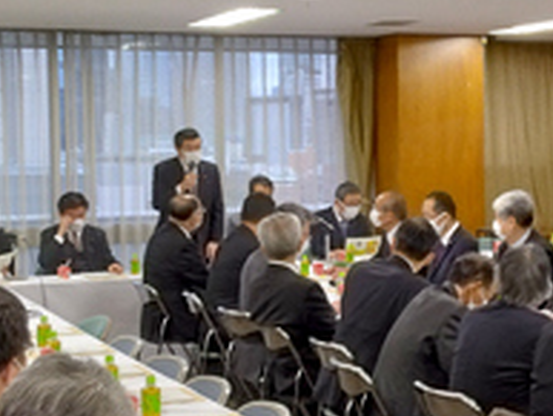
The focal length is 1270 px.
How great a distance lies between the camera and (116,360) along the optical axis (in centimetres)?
580

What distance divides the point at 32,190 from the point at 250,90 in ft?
7.80

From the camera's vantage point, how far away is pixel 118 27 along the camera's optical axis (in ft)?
38.0

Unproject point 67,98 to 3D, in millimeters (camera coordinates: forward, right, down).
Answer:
(12109, -1952, -1010)

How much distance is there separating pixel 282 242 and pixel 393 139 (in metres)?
6.00

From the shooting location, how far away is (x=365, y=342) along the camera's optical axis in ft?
21.1

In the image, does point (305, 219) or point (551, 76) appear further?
point (551, 76)

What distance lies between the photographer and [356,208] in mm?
11250

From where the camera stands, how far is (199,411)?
4623mm

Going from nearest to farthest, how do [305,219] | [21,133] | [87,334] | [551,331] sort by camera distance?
[551,331]
[87,334]
[305,219]
[21,133]

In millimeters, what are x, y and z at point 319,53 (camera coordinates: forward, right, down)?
(12988, 441, -1556)

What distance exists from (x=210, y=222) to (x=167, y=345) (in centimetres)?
168

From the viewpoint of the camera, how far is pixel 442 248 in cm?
870

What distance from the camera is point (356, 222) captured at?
11.2m

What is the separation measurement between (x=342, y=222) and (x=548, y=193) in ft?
11.4

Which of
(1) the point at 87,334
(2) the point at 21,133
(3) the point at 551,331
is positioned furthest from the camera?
(2) the point at 21,133

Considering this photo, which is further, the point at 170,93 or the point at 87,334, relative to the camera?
the point at 170,93

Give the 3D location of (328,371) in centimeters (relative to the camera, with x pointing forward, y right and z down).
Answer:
(618, 25, 80)

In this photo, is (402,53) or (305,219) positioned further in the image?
(402,53)

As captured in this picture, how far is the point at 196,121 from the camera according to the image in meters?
12.6

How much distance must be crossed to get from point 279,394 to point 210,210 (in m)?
3.52

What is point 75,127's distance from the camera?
1215cm

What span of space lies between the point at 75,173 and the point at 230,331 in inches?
207
